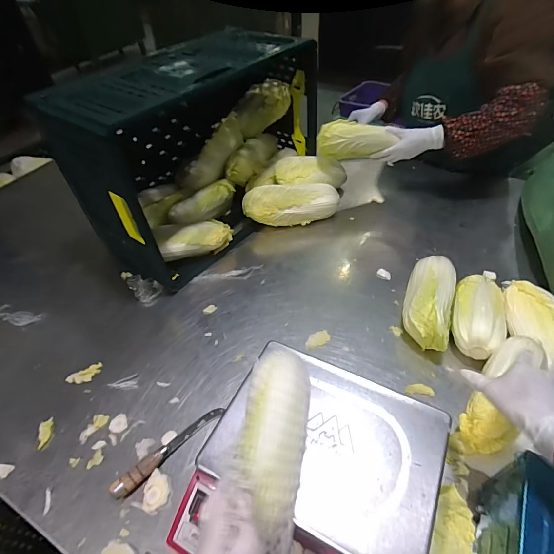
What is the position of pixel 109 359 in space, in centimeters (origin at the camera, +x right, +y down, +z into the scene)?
(-34.7, 17.0, 72.8)

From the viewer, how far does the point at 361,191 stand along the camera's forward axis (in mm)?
1059

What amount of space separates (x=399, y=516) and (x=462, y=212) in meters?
0.821

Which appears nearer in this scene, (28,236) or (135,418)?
(135,418)

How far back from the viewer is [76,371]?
0.699 meters

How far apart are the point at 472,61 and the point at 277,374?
3.119ft

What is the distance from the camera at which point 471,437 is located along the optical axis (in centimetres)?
54.3

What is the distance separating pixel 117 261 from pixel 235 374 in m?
0.460

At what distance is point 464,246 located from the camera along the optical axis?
2.930 feet

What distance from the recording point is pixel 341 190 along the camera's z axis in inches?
42.61

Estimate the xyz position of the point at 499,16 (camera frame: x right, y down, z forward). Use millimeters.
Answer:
(507, -594, 801)

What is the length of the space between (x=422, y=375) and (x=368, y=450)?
245mm

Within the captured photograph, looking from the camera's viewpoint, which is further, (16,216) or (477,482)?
(16,216)

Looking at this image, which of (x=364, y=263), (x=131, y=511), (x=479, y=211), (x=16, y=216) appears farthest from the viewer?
(x=16, y=216)

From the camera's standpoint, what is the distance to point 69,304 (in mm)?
842

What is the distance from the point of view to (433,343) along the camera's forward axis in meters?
0.652

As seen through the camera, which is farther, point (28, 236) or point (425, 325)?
point (28, 236)

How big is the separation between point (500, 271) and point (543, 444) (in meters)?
0.564

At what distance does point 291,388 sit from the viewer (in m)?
0.426

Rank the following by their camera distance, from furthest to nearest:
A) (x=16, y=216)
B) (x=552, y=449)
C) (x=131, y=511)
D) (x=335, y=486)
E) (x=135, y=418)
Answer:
(x=16, y=216) → (x=135, y=418) → (x=131, y=511) → (x=335, y=486) → (x=552, y=449)

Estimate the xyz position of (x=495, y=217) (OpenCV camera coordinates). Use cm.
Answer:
(59.3, -16.2, 95.4)

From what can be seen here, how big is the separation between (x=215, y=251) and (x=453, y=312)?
1.872 ft

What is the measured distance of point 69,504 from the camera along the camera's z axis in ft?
1.777
